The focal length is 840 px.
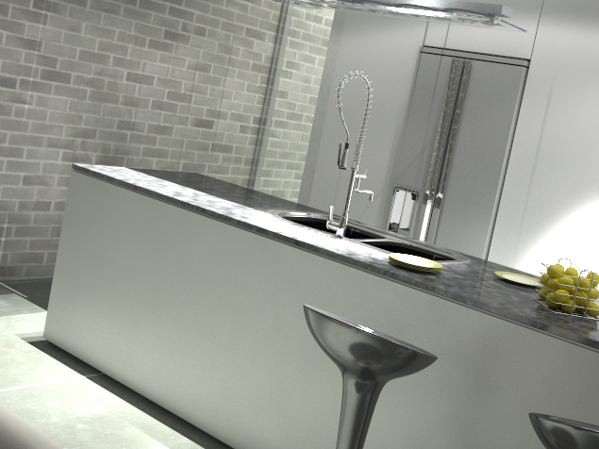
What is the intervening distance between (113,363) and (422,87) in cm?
252

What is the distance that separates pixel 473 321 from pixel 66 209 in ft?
8.00

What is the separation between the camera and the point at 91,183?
434 centimetres

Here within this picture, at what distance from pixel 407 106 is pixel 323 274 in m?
2.29

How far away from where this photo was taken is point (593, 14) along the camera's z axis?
4.57 meters

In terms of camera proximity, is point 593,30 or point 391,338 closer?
point 391,338

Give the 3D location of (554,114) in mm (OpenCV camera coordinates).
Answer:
(1458, -628, 4717)

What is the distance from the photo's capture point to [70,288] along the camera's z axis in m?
4.45

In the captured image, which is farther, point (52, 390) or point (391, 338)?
point (52, 390)

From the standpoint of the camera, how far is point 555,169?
471 cm

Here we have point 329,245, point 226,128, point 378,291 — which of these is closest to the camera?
point 378,291

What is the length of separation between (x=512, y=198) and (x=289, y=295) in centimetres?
196

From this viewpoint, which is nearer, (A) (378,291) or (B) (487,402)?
(B) (487,402)

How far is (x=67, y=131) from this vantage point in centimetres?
567

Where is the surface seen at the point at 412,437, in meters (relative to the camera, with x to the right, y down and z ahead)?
(0.42, 0.78, 3.10)

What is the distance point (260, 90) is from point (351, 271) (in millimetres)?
3942

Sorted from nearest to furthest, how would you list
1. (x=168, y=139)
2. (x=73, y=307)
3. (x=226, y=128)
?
(x=73, y=307) → (x=168, y=139) → (x=226, y=128)

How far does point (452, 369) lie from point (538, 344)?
0.34m

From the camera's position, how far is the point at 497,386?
2.88 meters

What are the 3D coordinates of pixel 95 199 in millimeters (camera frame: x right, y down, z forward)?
(-1043, -130, 4323)

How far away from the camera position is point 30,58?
5.33 m

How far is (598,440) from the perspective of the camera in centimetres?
197

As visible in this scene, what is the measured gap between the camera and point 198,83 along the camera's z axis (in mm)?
6432
